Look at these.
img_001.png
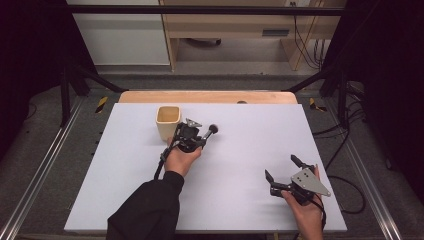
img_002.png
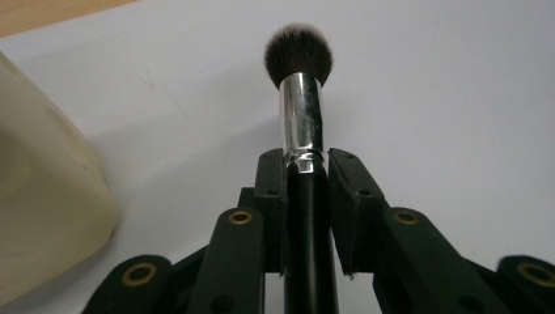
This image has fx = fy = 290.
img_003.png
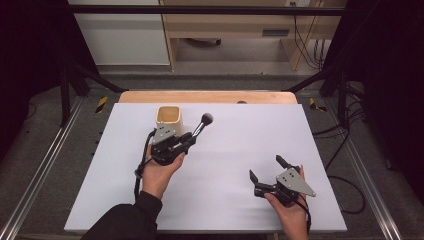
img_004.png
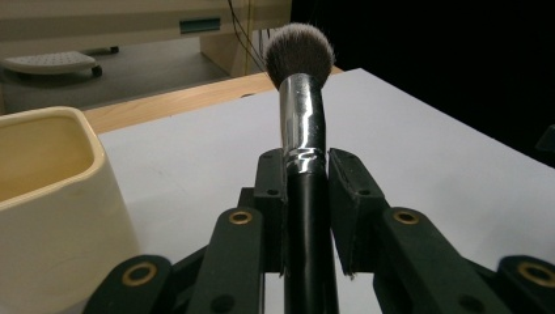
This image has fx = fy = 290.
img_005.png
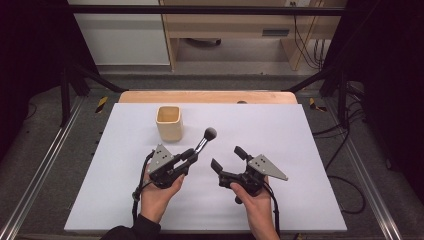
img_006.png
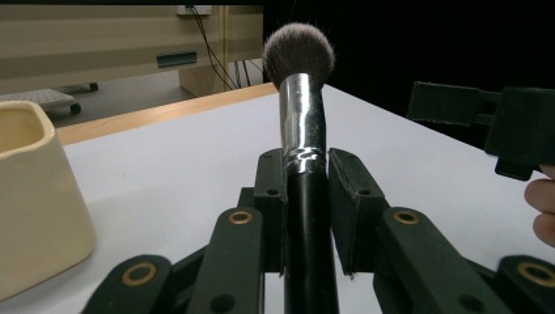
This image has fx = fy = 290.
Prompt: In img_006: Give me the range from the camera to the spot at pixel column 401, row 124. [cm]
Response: ~48.8 centimeters.

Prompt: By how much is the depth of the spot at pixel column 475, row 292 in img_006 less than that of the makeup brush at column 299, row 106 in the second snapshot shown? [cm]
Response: 5.3 centimeters.

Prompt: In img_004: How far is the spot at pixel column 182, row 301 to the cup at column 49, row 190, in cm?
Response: ~12.0 centimeters.

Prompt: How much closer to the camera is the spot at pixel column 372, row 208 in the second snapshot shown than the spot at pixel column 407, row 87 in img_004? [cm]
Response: 116.2 centimeters.

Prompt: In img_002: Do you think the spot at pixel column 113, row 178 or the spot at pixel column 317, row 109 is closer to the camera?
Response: The spot at pixel column 317, row 109.

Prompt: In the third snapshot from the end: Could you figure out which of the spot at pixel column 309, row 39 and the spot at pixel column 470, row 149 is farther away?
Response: The spot at pixel column 470, row 149.

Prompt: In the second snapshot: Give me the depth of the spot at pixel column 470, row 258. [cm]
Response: ~16.2 centimeters.

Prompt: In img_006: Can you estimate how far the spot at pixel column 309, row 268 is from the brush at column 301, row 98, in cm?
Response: ~5.8 centimeters.

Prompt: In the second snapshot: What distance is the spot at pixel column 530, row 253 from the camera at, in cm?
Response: ~16.5 centimeters.

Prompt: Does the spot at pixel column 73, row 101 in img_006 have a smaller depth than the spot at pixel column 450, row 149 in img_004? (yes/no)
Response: No.

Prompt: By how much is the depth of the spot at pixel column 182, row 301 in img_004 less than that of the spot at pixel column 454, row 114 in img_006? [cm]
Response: 12.3 centimeters.

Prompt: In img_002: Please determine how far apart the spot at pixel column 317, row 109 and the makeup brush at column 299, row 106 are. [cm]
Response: ~0.7 centimeters.

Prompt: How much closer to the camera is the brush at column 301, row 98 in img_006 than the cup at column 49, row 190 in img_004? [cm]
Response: 3.2 centimeters.

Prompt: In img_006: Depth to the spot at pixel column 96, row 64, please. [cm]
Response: ~124.4 centimeters.

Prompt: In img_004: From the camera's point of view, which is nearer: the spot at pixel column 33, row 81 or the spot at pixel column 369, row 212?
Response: The spot at pixel column 369, row 212.

